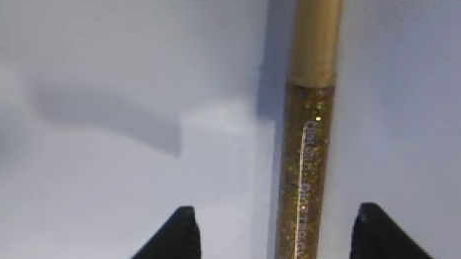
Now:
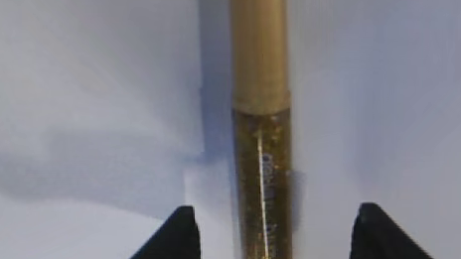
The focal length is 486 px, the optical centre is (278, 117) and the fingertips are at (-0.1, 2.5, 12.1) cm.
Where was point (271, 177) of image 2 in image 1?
[312, 142]
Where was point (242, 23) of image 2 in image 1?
[306, 11]
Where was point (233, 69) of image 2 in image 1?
[292, 48]
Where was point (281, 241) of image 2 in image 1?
[313, 200]
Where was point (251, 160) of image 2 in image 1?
[297, 125]
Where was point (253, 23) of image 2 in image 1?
[315, 12]
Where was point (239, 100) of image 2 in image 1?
[294, 74]
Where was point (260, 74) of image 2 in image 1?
[314, 55]
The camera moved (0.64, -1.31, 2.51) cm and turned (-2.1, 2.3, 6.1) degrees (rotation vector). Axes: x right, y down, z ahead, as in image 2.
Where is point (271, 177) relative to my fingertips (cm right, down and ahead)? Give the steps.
In image 1: (312, 142)
Lens distortion: small
With the camera's turn undone = (312, 142) rotated by (2.1, -2.3, -6.1) degrees = (294, 121)
Parallax in y = 121 - 177 = -56 px
Pixels from centre = 121 - 117 = 4 px
Depth = (focal length · move down - pixels from centre · move ahead) / parallax = (486 · (-1.31) - 4 · 2.51) / (-56) = (-636.66 - 10.04) / (-56) = -646.7 / (-56) = 11.5 cm
Right of the camera = (x - centre x) · depth / focal length = (271 - 278) · 11.5 / 486 = -0.2 cm
Down from the camera = (y - centre y) · depth / focal length = (177 - 117) · 11.5 / 486 = 1.4 cm
Offset = (right, down, depth) - fingertips = (-0.2, 1.4, 11.5) - (-0.1, 2.5, 12.1) = (-0.1, -1.1, -0.6) cm
Between the fingers? maybe
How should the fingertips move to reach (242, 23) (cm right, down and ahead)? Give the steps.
In image 1: (306, 11)
Lens distortion: small
With the camera's turn undone = (306, 11) rotated by (2.1, -2.3, -6.1) degrees = (274, -9)
Parallax in x = 274 - 242 = 32 px
Pixels from centre = 274 - 278 = -4 px
Depth = (focal length · move right - pixels from centre · move ahead) / parallax = (486 · 0.64 - (-4) · 2.51) / 32 = (311.04 - (-10.04)) / 32 = 321.08 / 32 = 10.0 cm
Right of the camera = (x - centre x) · depth / focal length = (242 - 278) · 10.0 / 486 = -0.7 cm
Down from the camera = (y - centre y) · depth / focal length = (23 - 117) · 10.0 / 486 = -1.9 cm
Offset = (right, down, depth) - fingertips = (-0.7, -1.9, 10.0) - (-0.1, 2.5, 12.1) = (-0.6, -4.4, -2.1) cm
Between the fingers? no
